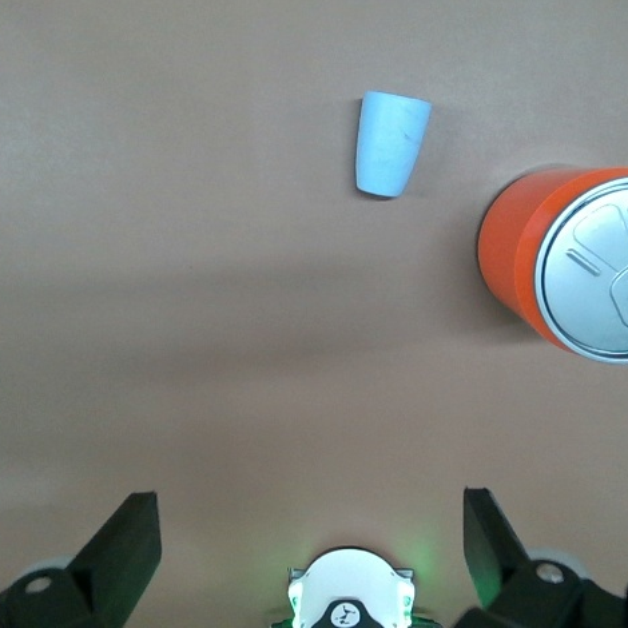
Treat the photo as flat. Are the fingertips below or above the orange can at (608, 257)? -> Below.
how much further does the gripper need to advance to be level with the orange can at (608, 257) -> About 28.1 cm.
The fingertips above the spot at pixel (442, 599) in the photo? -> Yes.
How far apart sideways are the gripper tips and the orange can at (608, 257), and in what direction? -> 23.6 cm right.
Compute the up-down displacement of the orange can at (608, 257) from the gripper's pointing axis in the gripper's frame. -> 7.2 cm up.
